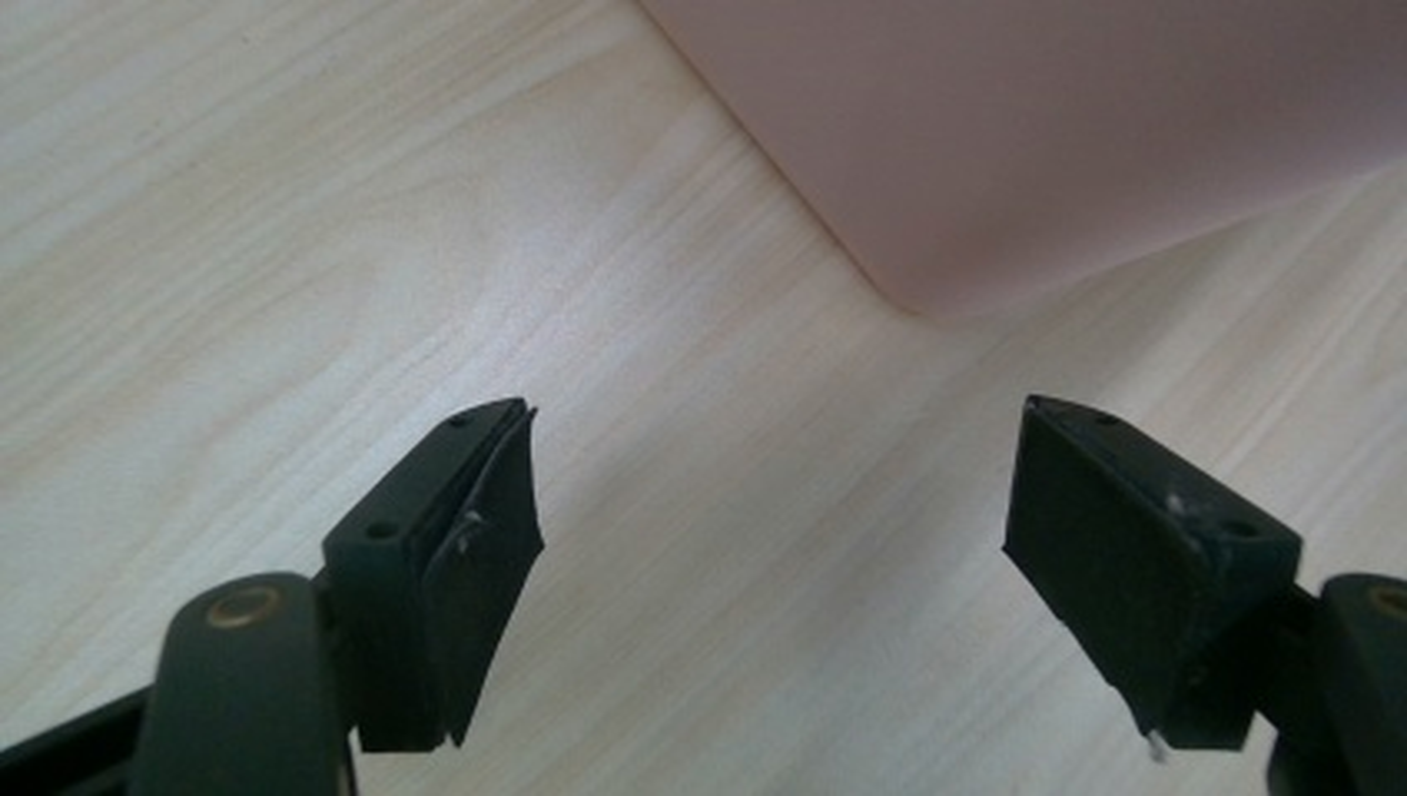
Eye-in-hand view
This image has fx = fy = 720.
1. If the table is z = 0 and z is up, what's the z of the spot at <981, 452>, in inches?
0.0 inches.
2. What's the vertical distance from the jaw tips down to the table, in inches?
2.0 inches.
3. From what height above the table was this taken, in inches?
6.4 inches.
